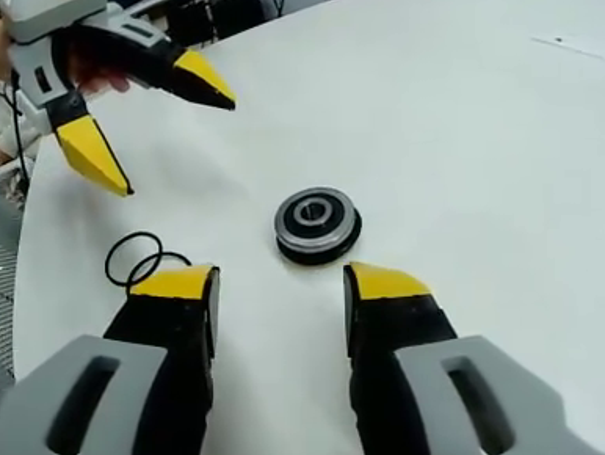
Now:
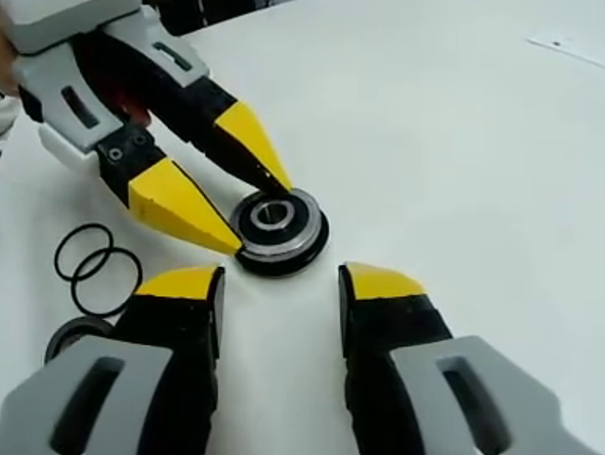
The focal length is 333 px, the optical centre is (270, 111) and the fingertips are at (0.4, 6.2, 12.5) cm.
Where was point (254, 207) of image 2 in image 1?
[297, 206]
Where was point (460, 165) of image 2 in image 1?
[470, 161]
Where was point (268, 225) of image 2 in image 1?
[309, 221]
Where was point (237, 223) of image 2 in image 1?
[282, 220]
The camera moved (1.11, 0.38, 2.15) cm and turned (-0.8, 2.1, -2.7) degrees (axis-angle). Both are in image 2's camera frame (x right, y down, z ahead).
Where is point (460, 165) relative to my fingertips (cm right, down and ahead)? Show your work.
In image 1: (470, 161)
Lens distortion: too large to triangulate
Depth by eye ≈ 16.6 cm
Right of the camera ≈ 10.8 cm
Down from the camera ≈ 3.1 cm
From the fingertips = (right, down, depth) − fingertips = (10.8, 3.1, 16.6) − (0.4, 6.2, 12.5) = (10.4, -3.1, 4.1) cm
Between the fingers? no
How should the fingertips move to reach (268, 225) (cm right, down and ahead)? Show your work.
In image 1: (309, 221)
Lens distortion: small
With the camera's turn undone = (309, 221) rotated by (0.8, -2.1, 2.7) degrees = (291, 217)
Shift in x = 291 − 268 = 23 px
Pixels from centre = 291 − 270 = 21 px
Depth = (focal length × move right − pixels from centre × move ahead) / shift = (333 × 1.11 − 21 × 2.15) / 23 = (369.63 − 45.15) / 23 = 324.48 / 23 = 14.1 cm
Right of the camera ≈ -0.1 cm
Down from the camera ≈ 5.0 cm
From the fingertips = (right, down, depth) − fingertips = (-0.1, 5.0, 14.1) − (0.4, 6.2, 12.5) = (-0.5, -1.2, 1.6) cm
Between the fingers? no
